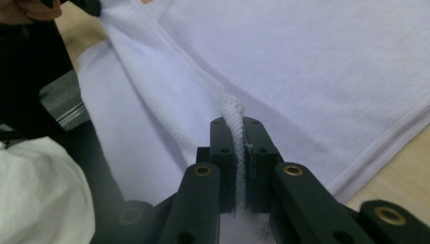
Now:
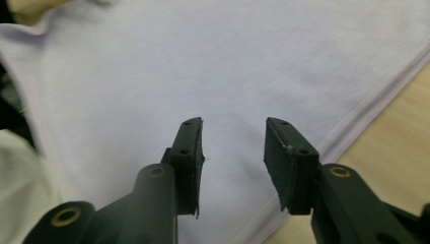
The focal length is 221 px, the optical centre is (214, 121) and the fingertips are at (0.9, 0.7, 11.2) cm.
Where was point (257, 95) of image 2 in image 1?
[290, 110]
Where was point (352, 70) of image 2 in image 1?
[389, 89]
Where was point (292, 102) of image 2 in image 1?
[326, 118]
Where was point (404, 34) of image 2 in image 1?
out of view
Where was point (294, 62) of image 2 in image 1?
[327, 80]
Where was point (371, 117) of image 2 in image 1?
[410, 136]
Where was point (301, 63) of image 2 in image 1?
[334, 81]
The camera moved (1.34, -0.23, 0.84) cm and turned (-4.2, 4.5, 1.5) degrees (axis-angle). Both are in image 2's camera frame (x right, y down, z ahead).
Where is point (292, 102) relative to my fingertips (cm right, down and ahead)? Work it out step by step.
Match in image 1: (326, 118)
Lens distortion: small
Without the rotation = (326, 118) rotated by (4.2, -4.5, -1.5) degrees = (305, 100)
Disparity in x = 305 − 292 = 13 px
Pixels from centre = 305 − 214 = 91 px
Depth = (focal length × move right − pixels from centre × move ahead) / disparity = (221 × 1.34 − 91 × 0.84) / 13 = (296.14 − 76.44) / 13 = 219.7 / 13 = 16.9 cm
Right of the camera = (x − centre x) × depth / focal length = (292 − 214) × 16.9 / 221 = 6.0 cm
Down from the camera = (y − centre y) × depth / focal length = (102 − 121) × 16.9 / 221 = -1.5 cm
Offset = (right, down, depth) − fingertips = (6.0, -1.5, 16.9) − (0.9, 0.7, 11.2) = (5.1, -2.2, 5.7) cm
Would the fingertips close on that exact spot? no
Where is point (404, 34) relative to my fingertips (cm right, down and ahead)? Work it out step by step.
Match in image 1: out of view, so can't triangulate
Depth by eye ≈ 18.3 cm
Right of the camera = (x − centre x) × depth / focal length = (404 − 214) × 18.3 / 221 = 15.7 cm
Down from the camera = (y − centre y) × depth / focal length = (34 − 121) × 18.3 / 221 = -7.2 cm
Offset = (right, down, depth) − fingertips = (15.7, -7.2, 18.3) − (0.9, 0.7, 11.2) = (14.8, -7.9, 7.1) cm
Would the fingertips close on that exact spot? no
